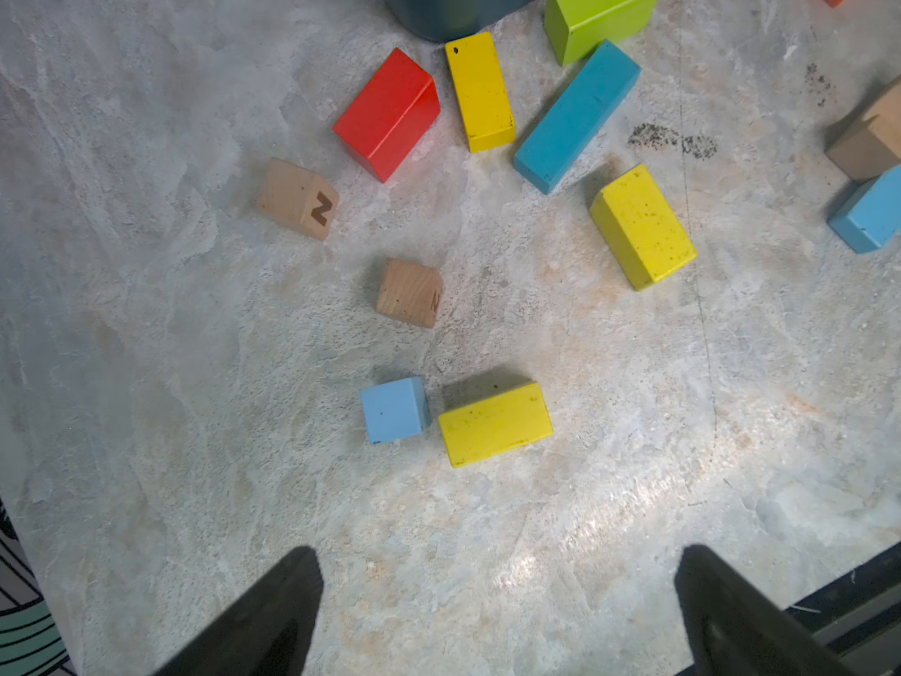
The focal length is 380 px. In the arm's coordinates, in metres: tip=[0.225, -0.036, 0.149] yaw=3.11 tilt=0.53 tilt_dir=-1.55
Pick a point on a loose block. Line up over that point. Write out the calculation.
Loose block: pixel (494, 423)
Where the gripper would land: (505, 454)
Offset right in the picture ≈ -0.005 m
Offset up in the picture ≈ 0.015 m
Picture right, in the arm's axes = (cos(yaw), sin(yaw)) = (cos(3.11), sin(3.11)) = (-1.000, 0.032)
Picture up, in the arm's axes = (-sin(yaw), cos(yaw)) = (-0.032, -1.000)
Move = offset right · picture right + offset up · picture up = -0.005 · (-1.000, 0.032) + 0.015 · (-0.032, -1.000) = (0.005, -0.015) m
Goal = tip + move = (0.225, -0.036) + (0.005, -0.015) = (0.230, -0.051) m
Length of the move = √(0.005² + (-0.015)²) = 0.016 m
Lined up already (within 0.02 m)? 0.016 < 0.02, so yes
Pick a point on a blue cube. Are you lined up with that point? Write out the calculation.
Blue cube: pixel (396, 409)
Where the gripper would land: (505, 454)
Offset right in the picture ≈ -0.059 m
Offset up in the picture ≈ 0.022 m
Picture right, in the arm's axes = (cos(yaw), sin(yaw)) = (cos(3.11), sin(3.11)) = (-1.000, 0.032)
Picture up, in the arm's axes = (-sin(yaw), cos(yaw)) = (-0.032, -1.000)
Move = offset right · picture right + offset up · picture up = -0.059 · (-1.000, 0.032) + 0.022 · (-0.032, -1.000) = (0.058, -0.024) m
Goal = tip + move = (0.225, -0.036) + (0.058, -0.024) = (0.283, -0.060) m
Length of the move = √(0.058² + (-0.024)²) = 0.063 m
Lined up (within 0.02 m)? 0.063 ≥ 0.02, so no
